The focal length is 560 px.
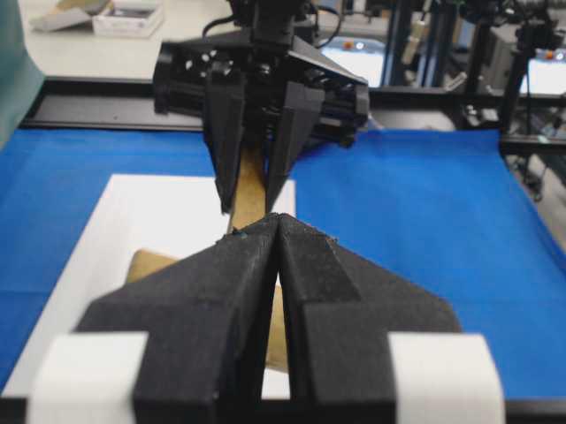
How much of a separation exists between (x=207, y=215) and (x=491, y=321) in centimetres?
50.7

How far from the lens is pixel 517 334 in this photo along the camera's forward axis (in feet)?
0.295

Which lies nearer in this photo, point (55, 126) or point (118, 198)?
point (118, 198)

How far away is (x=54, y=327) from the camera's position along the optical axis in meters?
0.100

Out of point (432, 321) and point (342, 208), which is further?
point (342, 208)

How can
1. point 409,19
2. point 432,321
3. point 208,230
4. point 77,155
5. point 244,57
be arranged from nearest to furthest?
1. point 432,321
2. point 244,57
3. point 208,230
4. point 77,155
5. point 409,19

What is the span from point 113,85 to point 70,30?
192.4 centimetres

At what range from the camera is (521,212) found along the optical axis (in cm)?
62.0

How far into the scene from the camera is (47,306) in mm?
97

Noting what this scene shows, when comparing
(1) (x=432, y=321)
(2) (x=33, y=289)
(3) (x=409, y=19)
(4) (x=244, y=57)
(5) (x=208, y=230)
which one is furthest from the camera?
(3) (x=409, y=19)

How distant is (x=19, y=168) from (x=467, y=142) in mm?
569

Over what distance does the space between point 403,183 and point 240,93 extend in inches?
15.25

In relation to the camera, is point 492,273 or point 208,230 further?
point 208,230

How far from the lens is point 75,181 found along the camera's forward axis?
646 mm

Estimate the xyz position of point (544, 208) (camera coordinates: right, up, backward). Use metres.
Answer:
(0.313, 0.001, -0.647)

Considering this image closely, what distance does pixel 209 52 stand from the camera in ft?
1.154

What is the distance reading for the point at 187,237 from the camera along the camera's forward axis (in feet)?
1.841

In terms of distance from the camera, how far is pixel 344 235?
574mm

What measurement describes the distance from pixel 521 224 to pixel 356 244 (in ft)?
0.609

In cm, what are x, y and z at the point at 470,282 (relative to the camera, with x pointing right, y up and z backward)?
(3.8, -1.4, -10.8)

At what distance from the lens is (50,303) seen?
0.098m

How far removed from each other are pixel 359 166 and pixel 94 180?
31.6 cm

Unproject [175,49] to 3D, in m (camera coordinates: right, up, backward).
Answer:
(-0.061, 0.100, -0.353)
